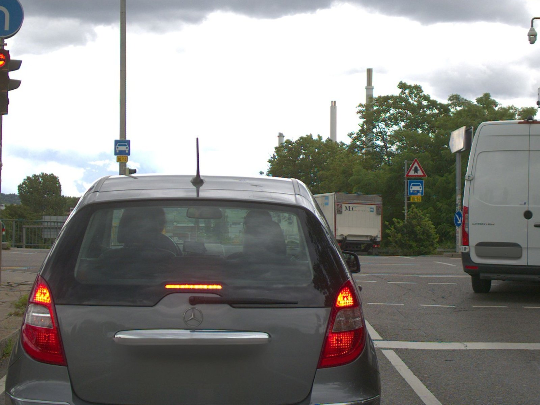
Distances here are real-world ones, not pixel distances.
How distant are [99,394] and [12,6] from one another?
1113 cm

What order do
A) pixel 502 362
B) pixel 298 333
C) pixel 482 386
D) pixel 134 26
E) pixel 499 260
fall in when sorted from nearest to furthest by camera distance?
pixel 298 333
pixel 482 386
pixel 502 362
pixel 499 260
pixel 134 26

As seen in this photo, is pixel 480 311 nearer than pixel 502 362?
No

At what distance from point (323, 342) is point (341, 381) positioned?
0.63ft

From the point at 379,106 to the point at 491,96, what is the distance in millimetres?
16109

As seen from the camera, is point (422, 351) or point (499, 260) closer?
point (422, 351)

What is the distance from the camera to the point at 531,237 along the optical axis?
16.0m

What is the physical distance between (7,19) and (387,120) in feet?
191

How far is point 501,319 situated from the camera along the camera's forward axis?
14.2 m

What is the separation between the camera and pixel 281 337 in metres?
5.08

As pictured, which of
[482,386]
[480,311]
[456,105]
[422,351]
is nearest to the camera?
[482,386]

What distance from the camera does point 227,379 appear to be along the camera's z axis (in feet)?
16.5

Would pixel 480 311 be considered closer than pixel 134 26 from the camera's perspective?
Yes

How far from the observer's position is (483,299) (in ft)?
54.2

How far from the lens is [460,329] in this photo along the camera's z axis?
12999mm

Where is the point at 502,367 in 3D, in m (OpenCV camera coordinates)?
(2.02, 1.43, 10.10)

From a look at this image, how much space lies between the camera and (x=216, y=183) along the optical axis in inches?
228

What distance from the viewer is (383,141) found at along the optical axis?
75230 mm

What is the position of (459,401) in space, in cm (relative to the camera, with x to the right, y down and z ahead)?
(138, 144, 845)

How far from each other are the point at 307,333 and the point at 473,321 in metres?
9.11

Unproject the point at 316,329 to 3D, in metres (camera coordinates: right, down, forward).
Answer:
(0.21, 0.56, 5.11)

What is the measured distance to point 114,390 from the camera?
5020 millimetres

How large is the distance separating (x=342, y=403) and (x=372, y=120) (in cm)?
6918
